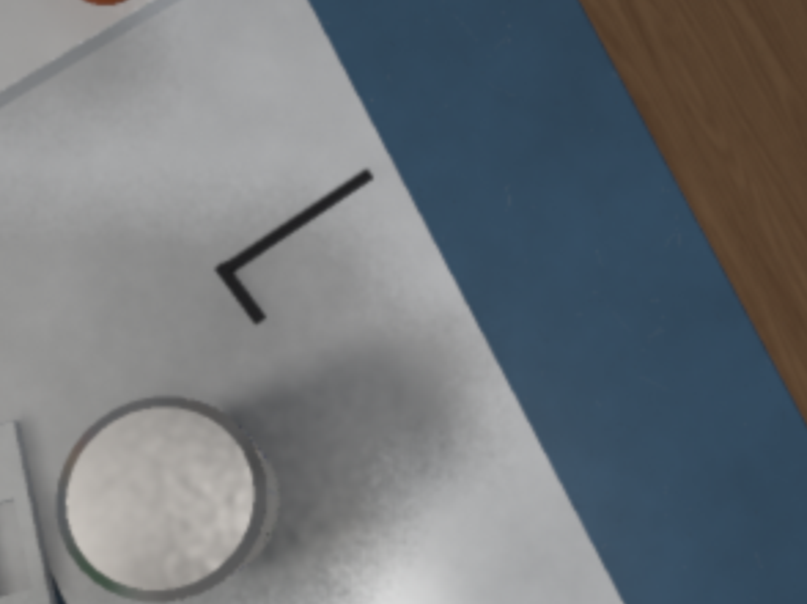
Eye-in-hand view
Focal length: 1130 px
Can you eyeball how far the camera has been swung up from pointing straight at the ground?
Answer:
11°
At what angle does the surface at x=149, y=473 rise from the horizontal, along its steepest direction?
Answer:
0°
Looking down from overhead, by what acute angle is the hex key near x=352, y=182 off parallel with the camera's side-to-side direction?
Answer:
36°
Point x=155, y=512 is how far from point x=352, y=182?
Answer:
0.20 metres
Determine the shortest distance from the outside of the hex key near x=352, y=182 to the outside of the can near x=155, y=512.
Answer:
0.05 metres
